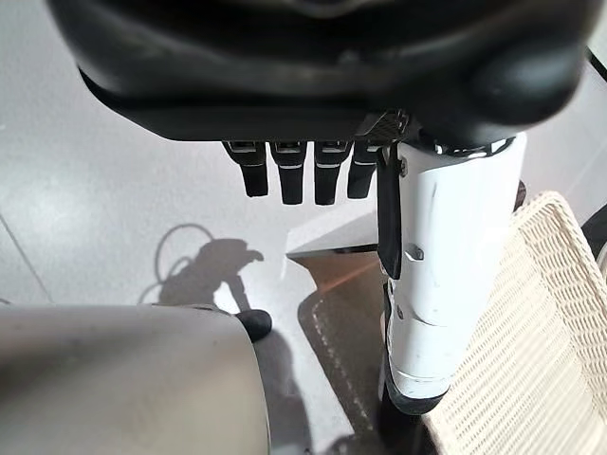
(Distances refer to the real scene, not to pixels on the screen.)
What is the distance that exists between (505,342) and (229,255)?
49.0 centimetres

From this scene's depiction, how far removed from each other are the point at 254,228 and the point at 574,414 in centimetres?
61.3

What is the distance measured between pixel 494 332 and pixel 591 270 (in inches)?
6.66

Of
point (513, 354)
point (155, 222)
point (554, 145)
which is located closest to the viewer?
point (513, 354)

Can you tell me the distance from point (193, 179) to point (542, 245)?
63.3 cm

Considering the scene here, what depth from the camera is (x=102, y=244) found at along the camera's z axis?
56.4 centimetres

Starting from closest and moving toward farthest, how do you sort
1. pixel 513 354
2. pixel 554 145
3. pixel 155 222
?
1. pixel 513 354
2. pixel 155 222
3. pixel 554 145

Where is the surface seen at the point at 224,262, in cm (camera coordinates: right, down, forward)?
(-17.4, 7.9, 62.6)

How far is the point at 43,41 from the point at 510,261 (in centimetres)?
97.4

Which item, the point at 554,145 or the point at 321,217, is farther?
the point at 554,145

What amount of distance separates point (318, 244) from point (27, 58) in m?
0.707

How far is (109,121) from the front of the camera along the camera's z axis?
0.634m

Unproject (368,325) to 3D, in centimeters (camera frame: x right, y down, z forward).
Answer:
(12.7, 22.6, 68.1)

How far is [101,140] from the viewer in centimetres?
61.7

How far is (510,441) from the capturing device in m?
0.383

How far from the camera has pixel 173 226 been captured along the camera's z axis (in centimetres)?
61.2

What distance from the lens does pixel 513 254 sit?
455 mm

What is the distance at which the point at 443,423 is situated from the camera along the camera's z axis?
0.312 metres

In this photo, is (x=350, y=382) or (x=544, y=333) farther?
(x=350, y=382)

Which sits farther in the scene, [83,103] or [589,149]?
[589,149]

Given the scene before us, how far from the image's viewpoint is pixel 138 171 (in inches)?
24.44

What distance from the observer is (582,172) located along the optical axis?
1086 millimetres

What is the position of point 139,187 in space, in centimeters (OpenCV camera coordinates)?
(-33.6, -7.1, 61.2)
